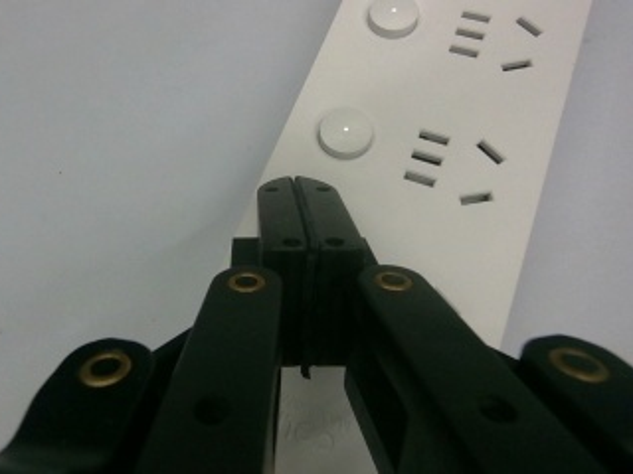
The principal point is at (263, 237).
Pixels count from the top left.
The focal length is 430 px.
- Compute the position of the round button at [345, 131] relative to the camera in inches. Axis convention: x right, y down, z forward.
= [0.9, -1.2, 4.8]
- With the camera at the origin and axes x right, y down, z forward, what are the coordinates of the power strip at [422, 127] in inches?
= [1.8, -1.2, 4.7]
